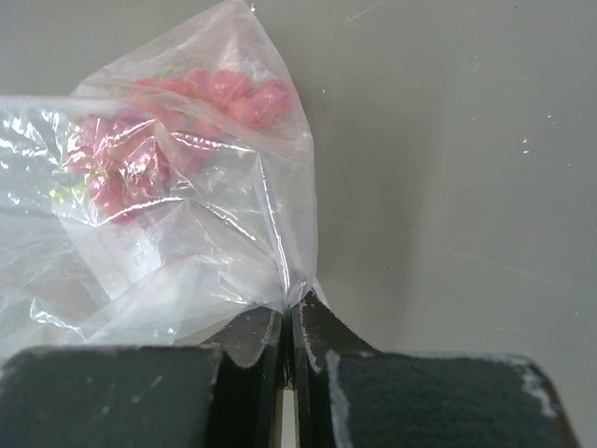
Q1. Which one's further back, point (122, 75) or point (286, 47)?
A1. That would be point (122, 75).

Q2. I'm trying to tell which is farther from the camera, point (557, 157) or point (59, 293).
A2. I think point (59, 293).

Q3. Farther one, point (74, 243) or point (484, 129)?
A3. I'd go with point (74, 243).

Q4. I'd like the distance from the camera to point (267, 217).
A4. That's 21.9 cm.

